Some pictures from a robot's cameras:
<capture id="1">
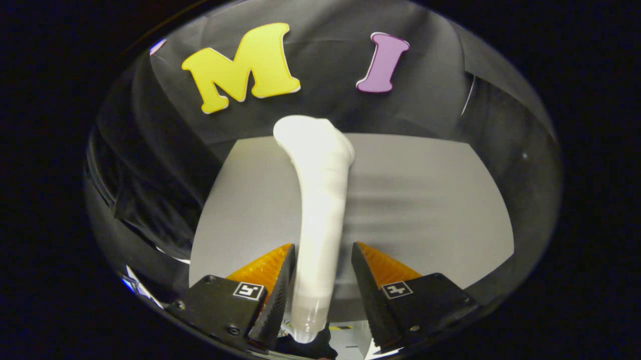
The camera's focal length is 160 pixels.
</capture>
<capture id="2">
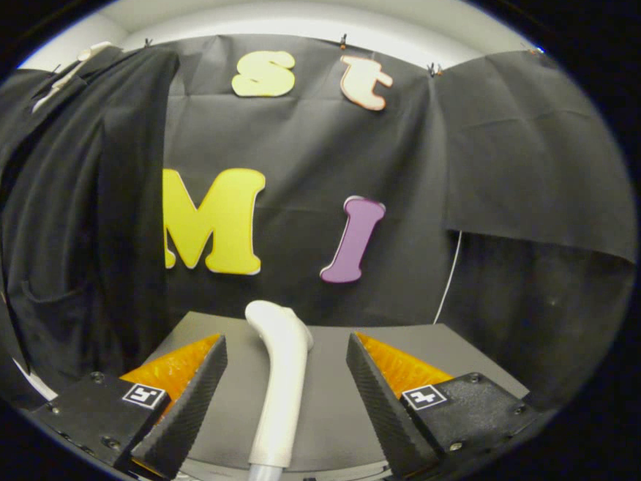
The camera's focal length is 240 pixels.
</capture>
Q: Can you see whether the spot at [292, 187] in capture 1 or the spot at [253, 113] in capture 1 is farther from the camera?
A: The spot at [253, 113] in capture 1
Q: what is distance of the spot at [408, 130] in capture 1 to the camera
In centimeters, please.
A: Approx. 61.8 cm
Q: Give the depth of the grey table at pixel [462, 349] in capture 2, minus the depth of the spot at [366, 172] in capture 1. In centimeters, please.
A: 12.5 cm
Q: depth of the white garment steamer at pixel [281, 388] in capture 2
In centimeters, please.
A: Approx. 16.4 cm
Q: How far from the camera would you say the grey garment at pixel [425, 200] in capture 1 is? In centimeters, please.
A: Approx. 16.4 cm
